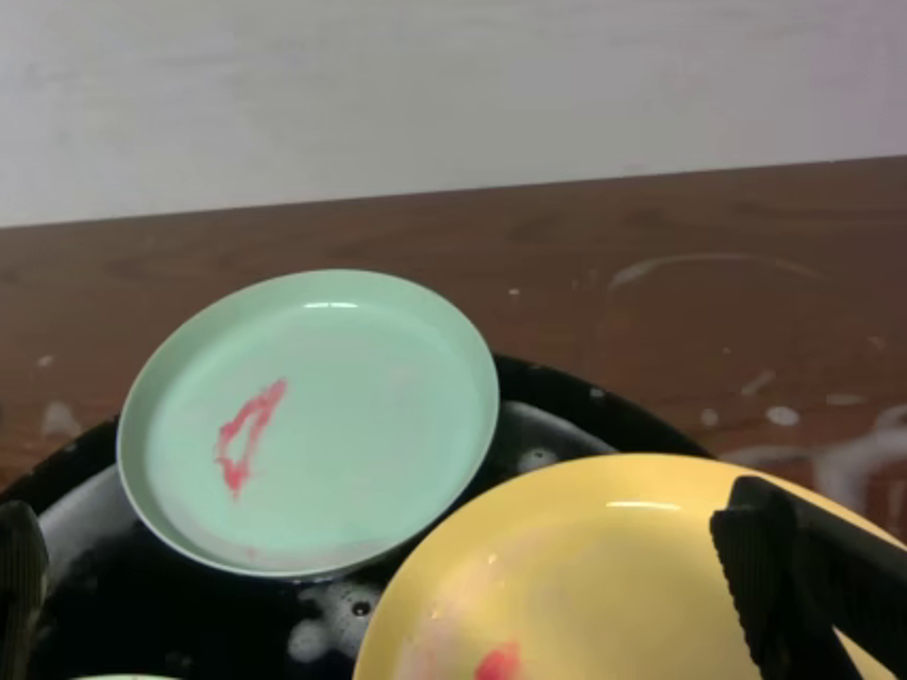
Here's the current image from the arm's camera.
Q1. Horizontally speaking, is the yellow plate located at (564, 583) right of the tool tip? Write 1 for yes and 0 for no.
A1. 1

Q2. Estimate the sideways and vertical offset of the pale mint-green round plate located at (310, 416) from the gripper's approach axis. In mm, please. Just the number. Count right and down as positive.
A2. (-28, 131)

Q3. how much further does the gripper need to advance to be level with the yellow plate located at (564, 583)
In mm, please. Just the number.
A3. 120

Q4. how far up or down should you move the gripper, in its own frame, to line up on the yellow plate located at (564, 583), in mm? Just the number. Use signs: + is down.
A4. 136

